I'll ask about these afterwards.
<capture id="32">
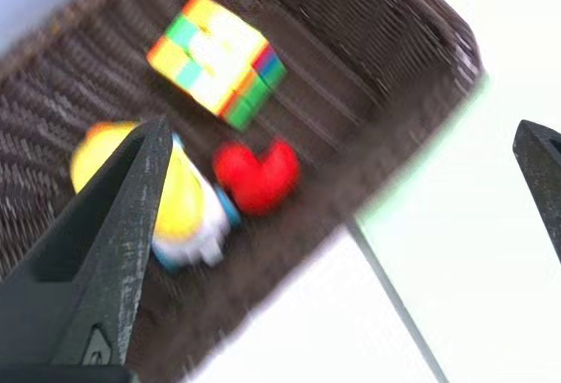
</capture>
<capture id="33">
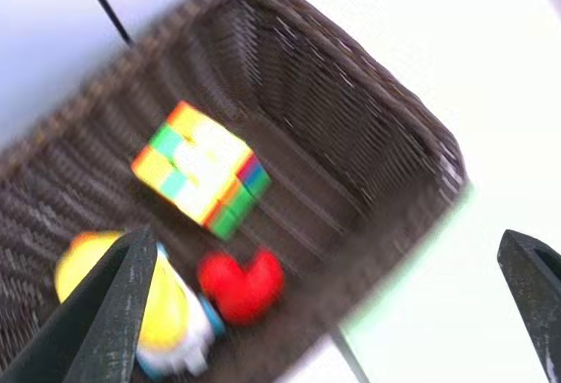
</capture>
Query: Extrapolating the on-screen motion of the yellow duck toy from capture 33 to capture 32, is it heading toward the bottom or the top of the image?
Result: the top
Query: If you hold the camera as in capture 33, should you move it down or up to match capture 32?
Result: down
